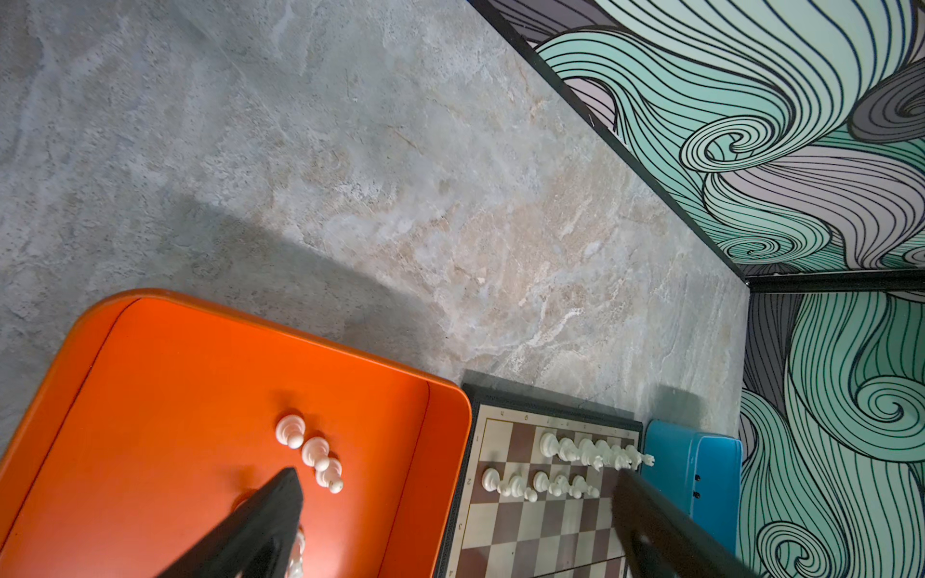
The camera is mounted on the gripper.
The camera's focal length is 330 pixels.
Q: Does a leftward translation of the gripper move it toward the board at x=550, y=536? Yes or no?
A: No.
Q: Tell me whether the orange tray at x=142, y=444 has to head closer to the camera or farther from the camera to reach the board at x=550, y=536.
A: Farther.
Q: With respect to the image's vertical axis, is the board at x=550, y=536 displaced down or up from the orange tray at x=142, y=444?
A: Down.
Q: Would you say the board at x=550, y=536 is farther from the viewer than the pawn at x=329, y=480, or closer to the viewer?
A: Farther.
Q: Measured against the board at x=550, y=536, does the orange tray at x=142, y=444 sit left or right in the frame?
A: Left.
Q: Toward which side of the picture must the pawn at x=329, y=480 be pushed to come into line with the gripper?
A: Right.
